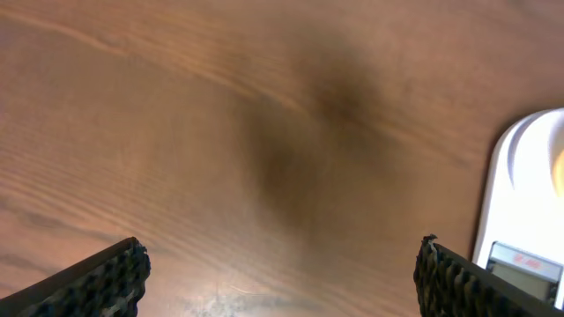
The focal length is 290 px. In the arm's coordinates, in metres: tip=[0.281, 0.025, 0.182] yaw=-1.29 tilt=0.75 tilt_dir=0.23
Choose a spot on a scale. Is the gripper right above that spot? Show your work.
Scale: at (520, 240)
Where the gripper would land: (273, 250)
Error right in the picture ≈ 0.230 m
Error up in the picture ≈ 0.010 m
Picture right, in the arm's axes = (cos(yaw), sin(yaw)) = (cos(-1.29), sin(-1.29)) = (0.277, -0.961)
Picture up, in the arm's axes = (-sin(yaw), cos(yaw)) = (0.961, 0.277)
Move = error right * picture right + error up * picture up = 0.230 * (0.277, -0.961) + 0.010 * (0.961, 0.277) = (0.073, -0.218) m
Target = tip + move = (0.281, 0.025) + (0.073, -0.218) = (0.354, -0.193) m
Length of the move = sqrt(0.073^2 + (-0.218)^2) = 0.230 m
Lined up (within 0.02 m)? 0.230 >= 0.02, so no
